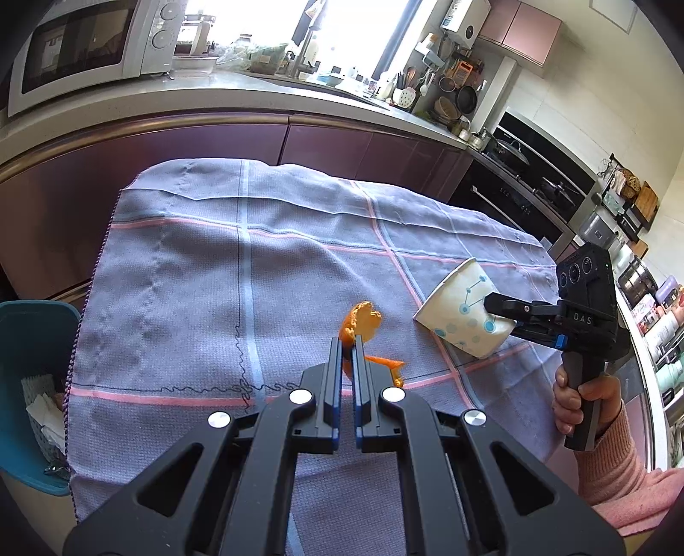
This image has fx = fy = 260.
Prompt: How far apart are the point at (182, 127) and the point at (320, 371) in real space, point to point? Reply in plain English.
Response: Around 486 mm.

Prompt: Give the pixel coordinates of an oven.
Response: (507, 205)

Prompt: Could you estimate how far the point at (377, 436) is from the camera? Reply in plain English.
Response: 64 mm, roughly.

